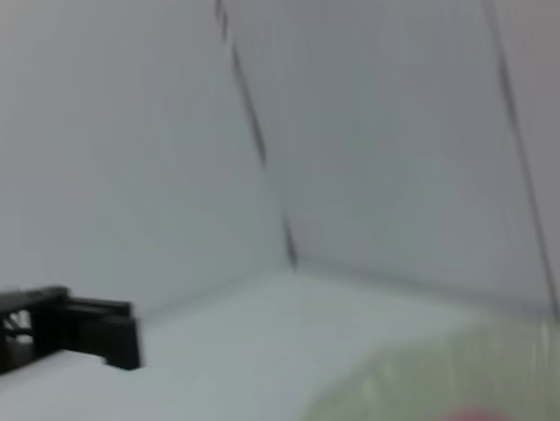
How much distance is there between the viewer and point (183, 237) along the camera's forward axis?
0.968 m

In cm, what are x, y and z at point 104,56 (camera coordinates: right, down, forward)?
(-17.7, -15.6, 89.5)

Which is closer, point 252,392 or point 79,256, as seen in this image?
point 252,392

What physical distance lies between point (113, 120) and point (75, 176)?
6.9 centimetres

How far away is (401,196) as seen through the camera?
820 millimetres

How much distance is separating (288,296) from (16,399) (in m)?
0.255

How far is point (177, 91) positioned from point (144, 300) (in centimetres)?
22.8

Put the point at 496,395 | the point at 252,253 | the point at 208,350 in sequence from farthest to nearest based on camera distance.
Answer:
the point at 252,253 > the point at 208,350 > the point at 496,395

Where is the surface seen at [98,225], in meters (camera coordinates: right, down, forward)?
(-0.189, 0.016, 0.917)

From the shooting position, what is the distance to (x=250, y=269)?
37.27 inches

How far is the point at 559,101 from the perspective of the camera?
0.622 metres

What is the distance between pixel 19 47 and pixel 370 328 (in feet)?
1.426

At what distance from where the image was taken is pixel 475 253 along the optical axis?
761 millimetres

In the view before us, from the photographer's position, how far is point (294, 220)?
1.009 m

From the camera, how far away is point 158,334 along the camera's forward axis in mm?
808

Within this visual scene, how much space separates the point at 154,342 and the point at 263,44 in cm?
33.2

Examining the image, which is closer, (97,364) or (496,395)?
(496,395)

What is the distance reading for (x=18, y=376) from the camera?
2.584 ft

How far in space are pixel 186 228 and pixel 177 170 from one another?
0.066 meters

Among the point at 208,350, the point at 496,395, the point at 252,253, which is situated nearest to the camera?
the point at 496,395

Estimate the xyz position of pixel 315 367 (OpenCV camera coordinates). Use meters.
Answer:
(0.026, 0.117, 0.654)

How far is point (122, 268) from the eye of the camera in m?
0.937
